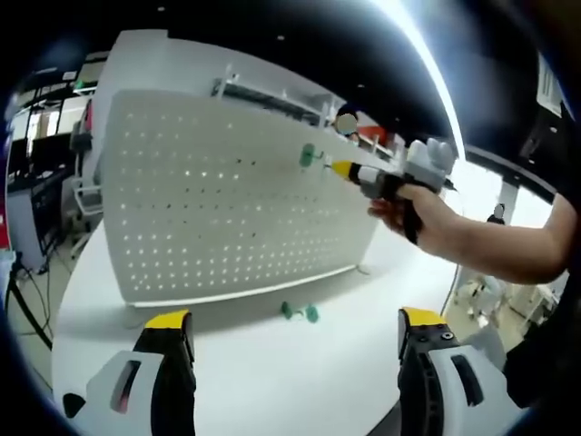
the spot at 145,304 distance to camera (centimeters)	26.9
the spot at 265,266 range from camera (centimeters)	40.5
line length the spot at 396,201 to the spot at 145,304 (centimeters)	48.1
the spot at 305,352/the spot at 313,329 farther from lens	spot at 313,329
